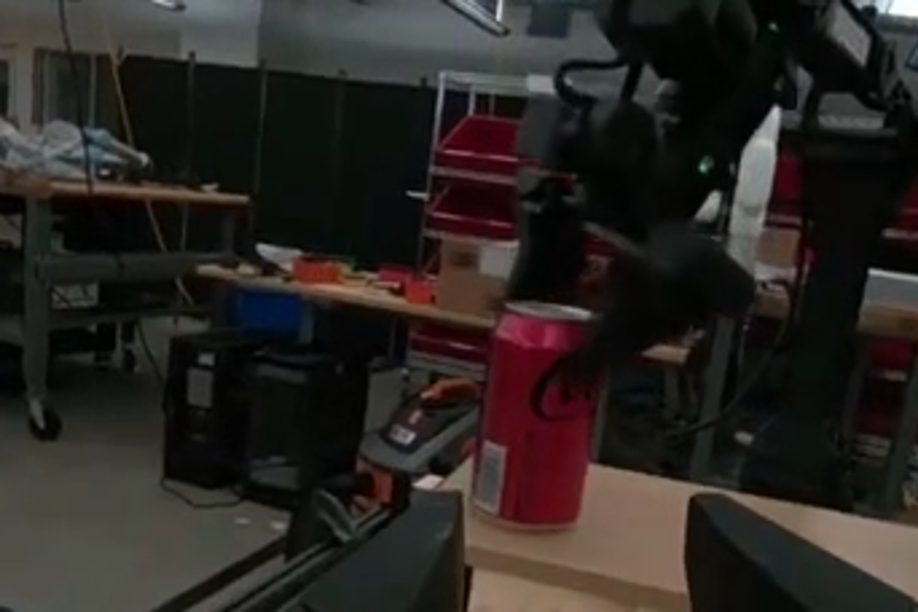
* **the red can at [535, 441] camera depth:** 48.4 cm
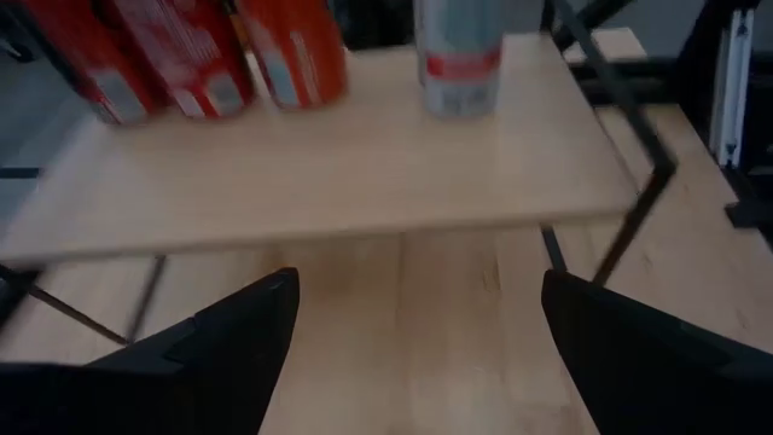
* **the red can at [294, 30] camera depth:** 25.2 cm
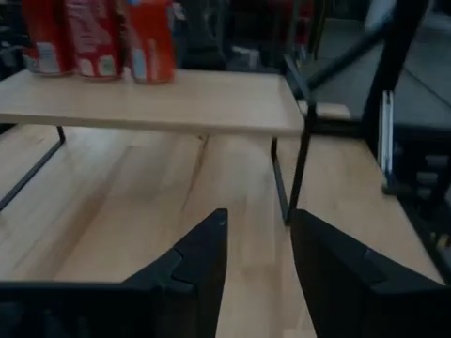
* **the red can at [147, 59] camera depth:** 41.0 cm
